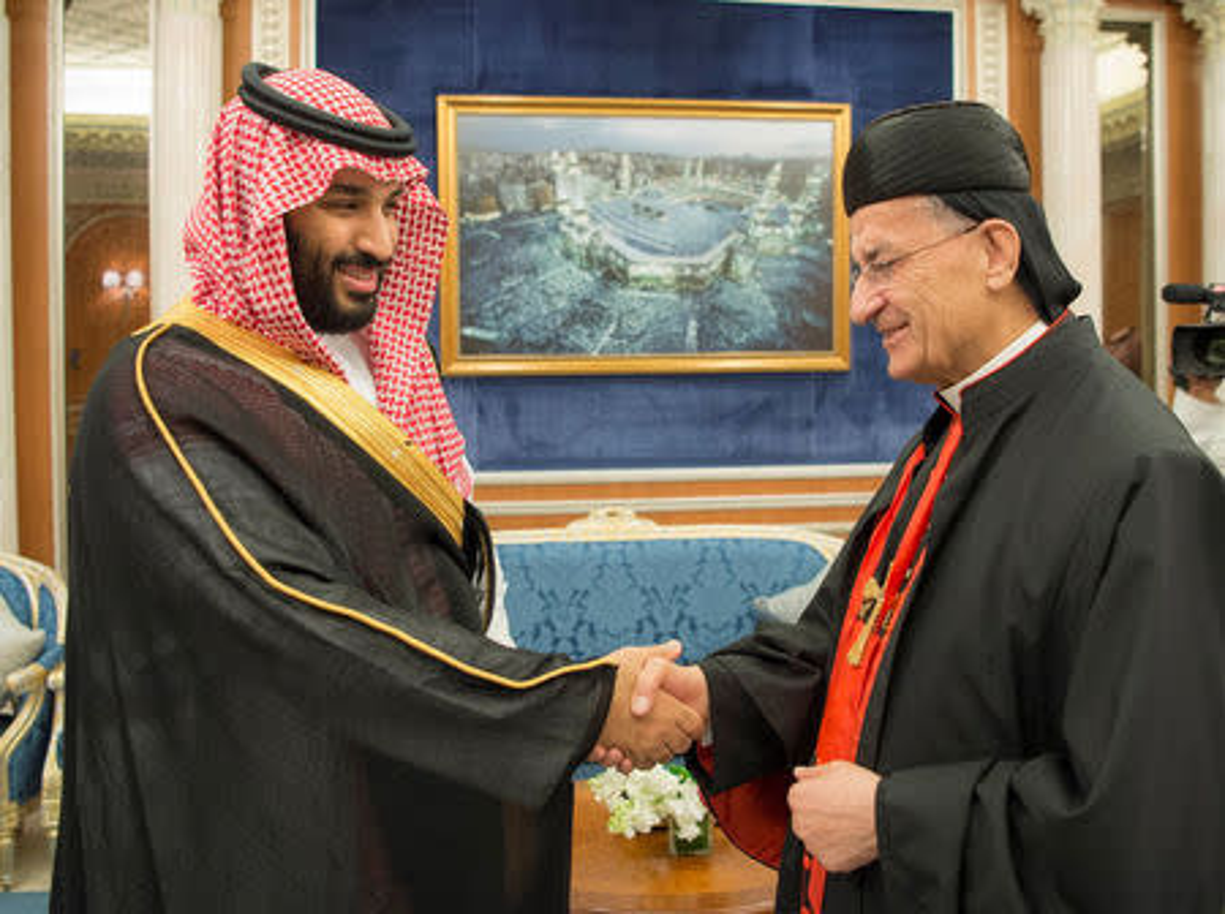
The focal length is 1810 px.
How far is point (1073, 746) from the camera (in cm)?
199.4
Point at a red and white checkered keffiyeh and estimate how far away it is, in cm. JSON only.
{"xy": [262, 251], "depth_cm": 244.4}
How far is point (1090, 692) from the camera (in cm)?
198.9
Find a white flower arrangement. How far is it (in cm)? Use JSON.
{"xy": [651, 801], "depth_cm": 328.3}
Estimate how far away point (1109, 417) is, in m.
2.086
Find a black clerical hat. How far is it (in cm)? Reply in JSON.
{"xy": [962, 180], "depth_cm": 222.1}
